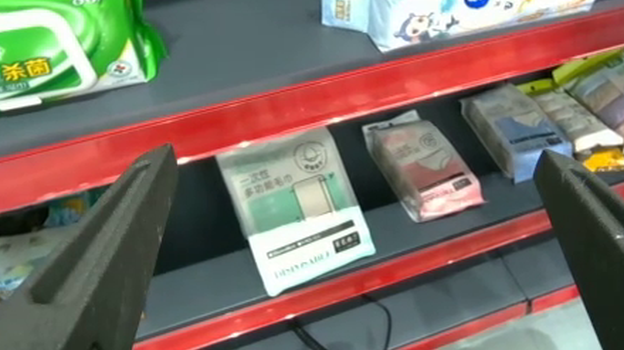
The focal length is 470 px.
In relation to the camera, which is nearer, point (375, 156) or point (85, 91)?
point (85, 91)

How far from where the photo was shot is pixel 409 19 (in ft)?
1.219

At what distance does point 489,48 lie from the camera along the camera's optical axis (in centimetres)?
41.5

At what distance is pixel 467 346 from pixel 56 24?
3.730 ft

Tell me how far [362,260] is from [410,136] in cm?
25.8

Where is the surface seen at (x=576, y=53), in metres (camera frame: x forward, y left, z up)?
(0.440, -0.252, 0.116)

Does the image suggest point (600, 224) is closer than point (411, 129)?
Yes

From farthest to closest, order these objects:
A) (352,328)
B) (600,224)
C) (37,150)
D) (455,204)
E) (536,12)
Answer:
(352,328) → (455,204) → (536,12) → (37,150) → (600,224)

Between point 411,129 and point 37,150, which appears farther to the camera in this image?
point 411,129

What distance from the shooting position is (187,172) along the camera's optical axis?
0.832 meters

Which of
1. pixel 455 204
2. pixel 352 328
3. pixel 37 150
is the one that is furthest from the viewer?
pixel 352 328

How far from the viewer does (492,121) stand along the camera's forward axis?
85.8 cm

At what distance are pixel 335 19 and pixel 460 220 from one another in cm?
48.4

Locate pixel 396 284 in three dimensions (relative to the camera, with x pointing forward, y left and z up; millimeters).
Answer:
(1119, -204, -265)

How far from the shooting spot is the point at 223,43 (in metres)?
0.416

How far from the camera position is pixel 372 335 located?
1.063 metres

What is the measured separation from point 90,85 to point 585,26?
17.09 inches

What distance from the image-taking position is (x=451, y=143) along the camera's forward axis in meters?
0.832

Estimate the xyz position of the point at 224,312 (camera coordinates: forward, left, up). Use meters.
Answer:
(0.696, 0.130, -0.206)

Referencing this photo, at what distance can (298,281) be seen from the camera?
69.7 centimetres

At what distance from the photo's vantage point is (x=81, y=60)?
1.108ft

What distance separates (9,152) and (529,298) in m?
1.125
